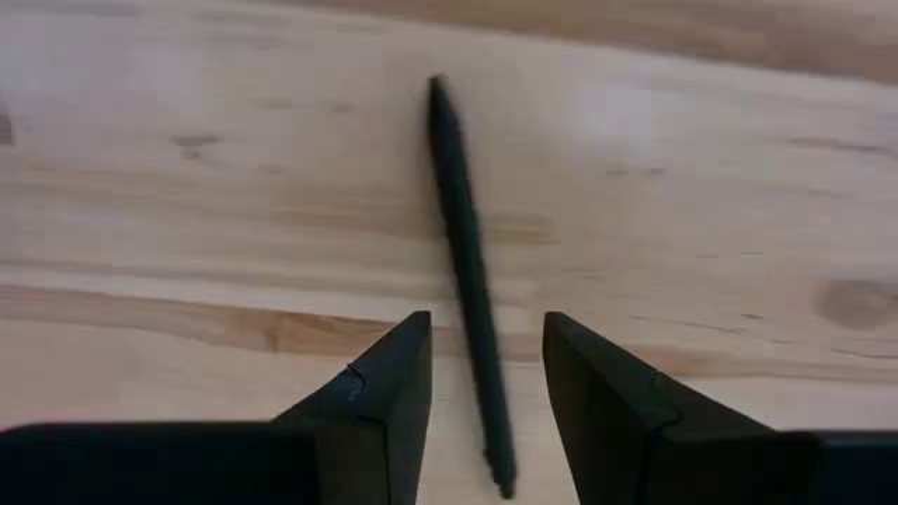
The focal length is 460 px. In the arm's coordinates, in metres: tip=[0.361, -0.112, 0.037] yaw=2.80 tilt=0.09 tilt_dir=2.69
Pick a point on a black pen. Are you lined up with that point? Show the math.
Black pen: at (466, 274)
Where the gripper would land: (475, 278)
Gap right in the picture ≈ -0.003 m
Gap up in the picture ≈ 0.001 m
Picture right, in the arm's axes = (cos(yaw), sin(yaw)) = (cos(2.80), sin(2.80)) = (-0.942, 0.335)
Picture up, in the arm's axes = (-sin(yaw), cos(yaw)) = (-0.335, -0.942)
Move = gap right * picture right + gap up * picture up = -0.003 * (-0.942, 0.335) + 0.001 * (-0.335, -0.942) = (0.002, -0.002) m
New position = tip + move = (0.361, -0.112) + (0.002, -0.002) = (0.363, -0.114) m
Length of the move = sqrt(0.002^2 + (-0.002)^2) = 0.003 m
Lined up (within 0.02 m)? 0.003 < 0.02, so yes
